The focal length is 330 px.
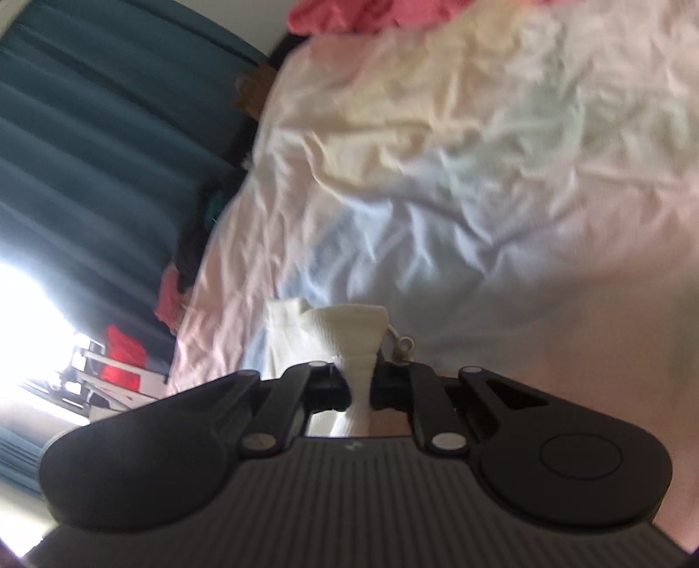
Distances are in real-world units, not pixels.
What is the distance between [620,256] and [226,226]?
1.917 feet

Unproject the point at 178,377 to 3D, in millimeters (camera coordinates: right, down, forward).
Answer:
(-344, 204, 541)

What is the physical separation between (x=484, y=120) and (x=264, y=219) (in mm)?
366

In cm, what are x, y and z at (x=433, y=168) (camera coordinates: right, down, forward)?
(7.1, -9.5, 28.0)

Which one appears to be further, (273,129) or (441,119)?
(273,129)

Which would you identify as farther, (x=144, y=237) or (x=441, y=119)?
(x=144, y=237)

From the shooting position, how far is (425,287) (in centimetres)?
23.5

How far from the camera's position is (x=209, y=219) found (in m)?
1.19

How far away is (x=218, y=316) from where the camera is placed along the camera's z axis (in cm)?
51.0

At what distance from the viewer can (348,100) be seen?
0.46 metres

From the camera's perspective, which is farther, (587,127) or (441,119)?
(441,119)

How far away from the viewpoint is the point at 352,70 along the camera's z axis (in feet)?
1.63

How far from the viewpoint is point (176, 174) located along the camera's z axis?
140.4 centimetres

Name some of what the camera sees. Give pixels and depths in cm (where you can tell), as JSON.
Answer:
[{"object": "drawstring", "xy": [404, 347]}, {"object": "sheet", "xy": [458, 196], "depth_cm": 24.3}]

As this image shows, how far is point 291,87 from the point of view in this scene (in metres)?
0.56

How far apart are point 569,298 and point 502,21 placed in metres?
0.33

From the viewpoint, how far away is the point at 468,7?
0.32 meters

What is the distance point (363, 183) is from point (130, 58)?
5.746ft
